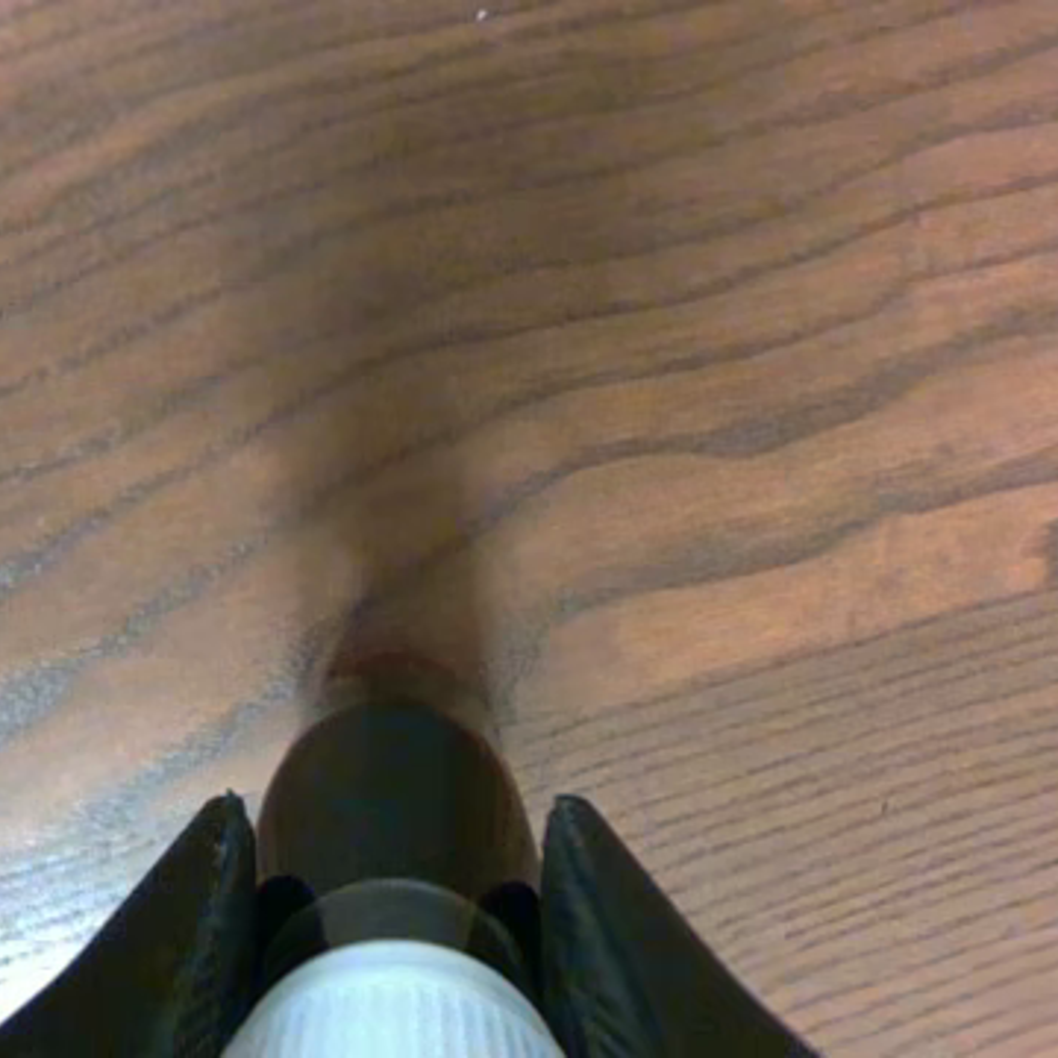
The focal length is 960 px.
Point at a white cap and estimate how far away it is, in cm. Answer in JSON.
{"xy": [392, 997], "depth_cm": 6.8}
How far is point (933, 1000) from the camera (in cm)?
17.6
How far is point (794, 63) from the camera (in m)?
0.171
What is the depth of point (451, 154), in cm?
16.8
